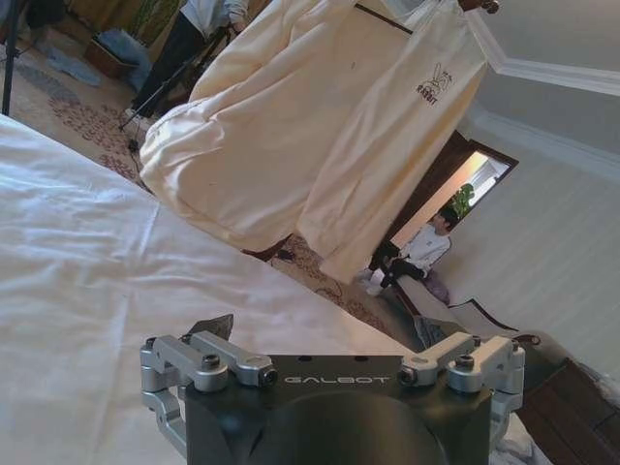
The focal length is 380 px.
[INFO] the spot at (x=538, y=160) camera distance: 4.16m
[INFO] the spot at (x=572, y=187) vs the spot at (x=576, y=19) depth delta: 1.07m
[INFO] the spot at (x=609, y=226) z-depth: 3.27m
[INFO] dist the spot at (x=538, y=160) to the spot at (x=408, y=167): 4.09m
